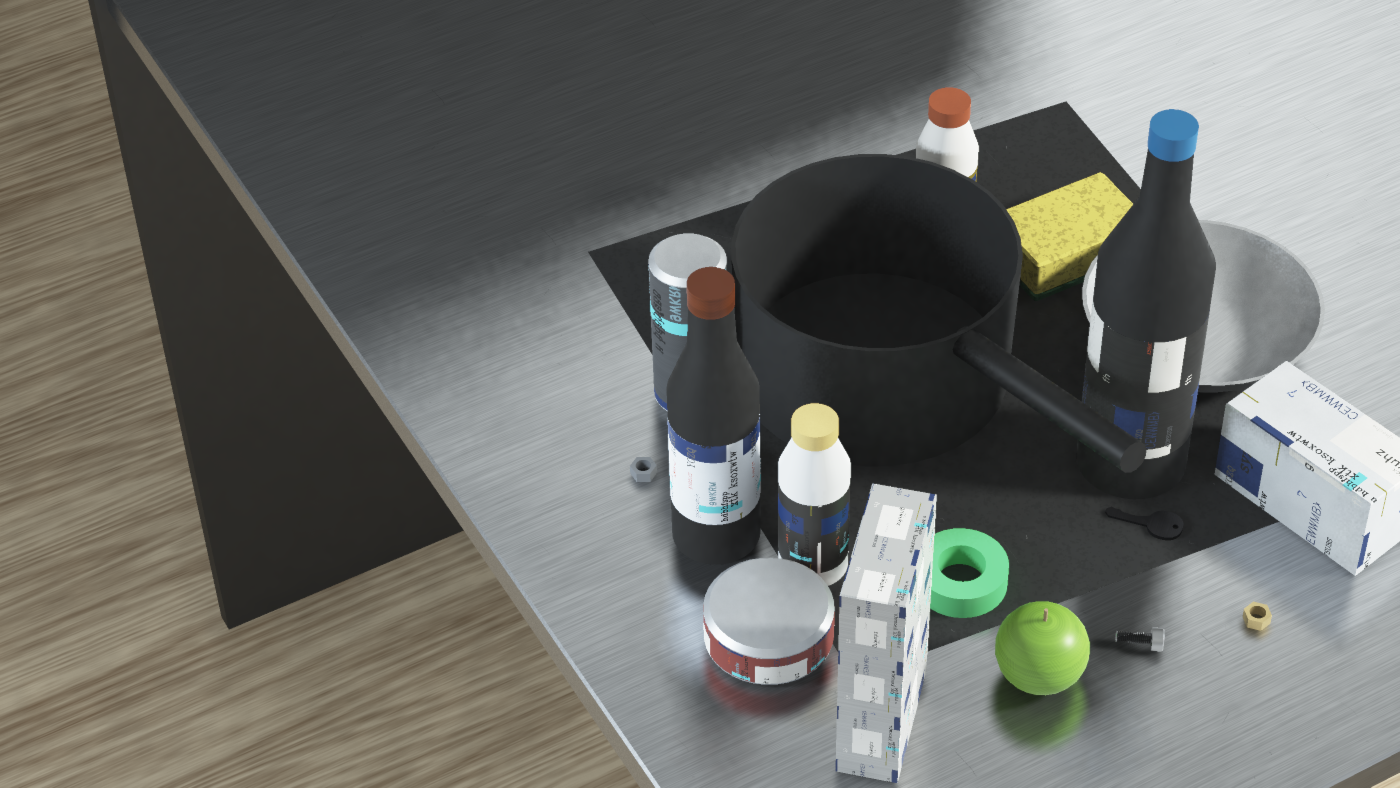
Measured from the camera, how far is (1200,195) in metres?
2.162

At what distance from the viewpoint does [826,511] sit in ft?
6.046

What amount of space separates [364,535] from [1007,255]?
3.808 feet

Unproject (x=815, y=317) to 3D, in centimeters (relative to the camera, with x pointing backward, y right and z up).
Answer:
(-207.1, 8.4, 5.6)

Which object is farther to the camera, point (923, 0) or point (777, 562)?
point (923, 0)

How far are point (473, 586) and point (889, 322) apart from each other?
40.81 inches

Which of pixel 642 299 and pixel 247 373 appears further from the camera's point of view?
pixel 247 373

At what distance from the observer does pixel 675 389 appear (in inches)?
71.63

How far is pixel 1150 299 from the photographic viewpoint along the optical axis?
181.3 centimetres

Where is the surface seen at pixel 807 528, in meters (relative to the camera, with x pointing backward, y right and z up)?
(-1.854, 0.070, -0.087)

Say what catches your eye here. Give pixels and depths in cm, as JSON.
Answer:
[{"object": "key", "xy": [1153, 522], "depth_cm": 192.7}, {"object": "bottle", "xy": [1151, 318], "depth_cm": 182.4}]

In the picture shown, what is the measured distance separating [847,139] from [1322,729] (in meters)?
0.644

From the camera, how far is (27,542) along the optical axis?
305.3 cm

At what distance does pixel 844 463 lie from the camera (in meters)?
1.833

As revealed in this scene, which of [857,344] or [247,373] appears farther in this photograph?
[247,373]

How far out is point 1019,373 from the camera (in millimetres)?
1856

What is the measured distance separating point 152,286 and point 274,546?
39.4cm

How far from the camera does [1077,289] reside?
2.092m
